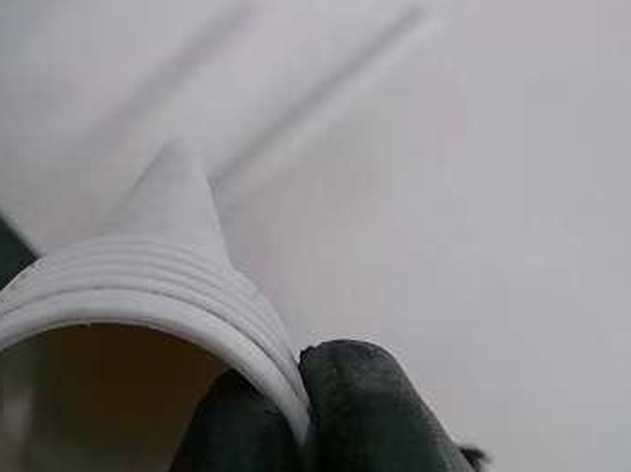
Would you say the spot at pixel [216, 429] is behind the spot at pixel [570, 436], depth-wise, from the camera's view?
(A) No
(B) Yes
A
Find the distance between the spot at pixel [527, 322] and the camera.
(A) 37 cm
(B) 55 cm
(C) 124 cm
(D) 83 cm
D
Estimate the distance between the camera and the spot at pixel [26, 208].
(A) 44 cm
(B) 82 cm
B
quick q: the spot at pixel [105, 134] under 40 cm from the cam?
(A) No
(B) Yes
A
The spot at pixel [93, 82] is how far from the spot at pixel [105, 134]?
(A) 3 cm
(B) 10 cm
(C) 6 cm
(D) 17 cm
C
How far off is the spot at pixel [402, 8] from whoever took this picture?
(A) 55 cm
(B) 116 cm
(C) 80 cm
C
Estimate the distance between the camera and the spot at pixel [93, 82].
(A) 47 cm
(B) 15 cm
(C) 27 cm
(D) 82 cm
D
